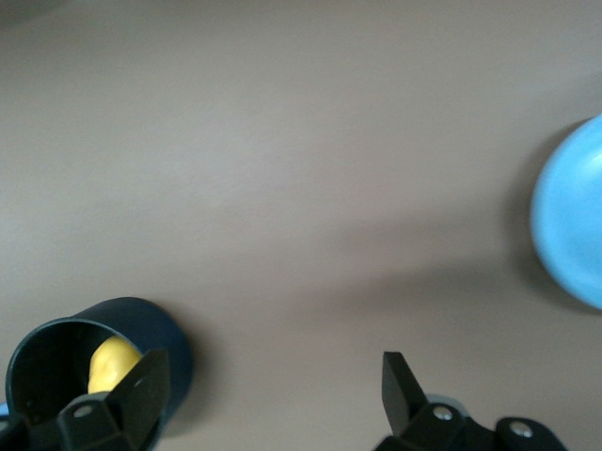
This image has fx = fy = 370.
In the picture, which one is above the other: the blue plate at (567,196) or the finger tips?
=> the blue plate at (567,196)
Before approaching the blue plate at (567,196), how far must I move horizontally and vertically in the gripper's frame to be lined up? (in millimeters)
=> 267 mm right, then 67 mm up
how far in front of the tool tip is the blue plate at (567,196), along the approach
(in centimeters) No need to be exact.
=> 19 cm
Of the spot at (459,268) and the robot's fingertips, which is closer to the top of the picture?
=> the spot at (459,268)
